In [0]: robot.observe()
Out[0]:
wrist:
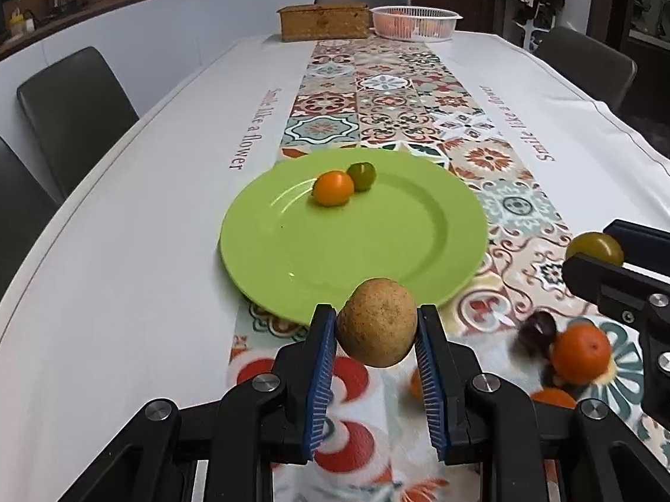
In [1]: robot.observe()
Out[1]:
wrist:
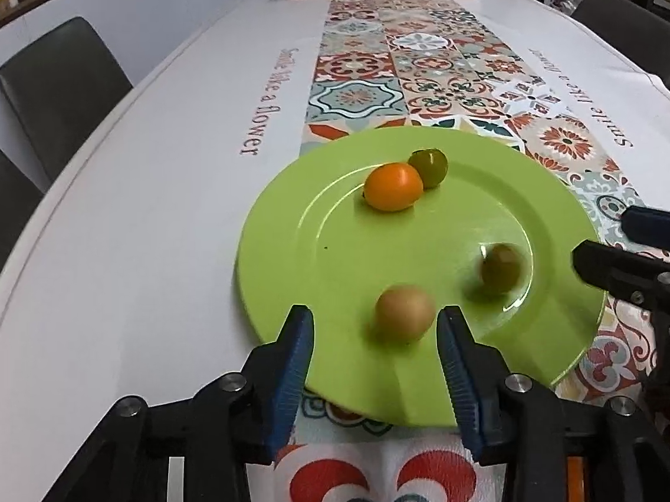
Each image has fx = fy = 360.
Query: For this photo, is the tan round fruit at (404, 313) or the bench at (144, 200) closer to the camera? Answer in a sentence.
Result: Measured from the camera, the closer of the tan round fruit at (404, 313) and the bench at (144, 200) is the tan round fruit.
